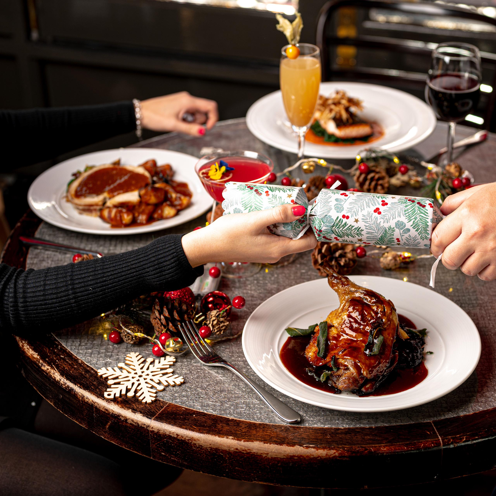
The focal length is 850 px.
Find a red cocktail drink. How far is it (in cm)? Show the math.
Position in the image: (227, 173)
Endpoints: (231, 152), (237, 277)
Size in the image = sqrt((237 - 231)^2 + (277 - 152)^2) = 125 px
Real size ≈ 16.5 cm
Depth = focal length * real size / size in the image = 850 * 16.5 / 125 = 112.2 cm
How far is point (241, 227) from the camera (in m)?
0.933
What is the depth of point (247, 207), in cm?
95.5
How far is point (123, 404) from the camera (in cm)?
88.8
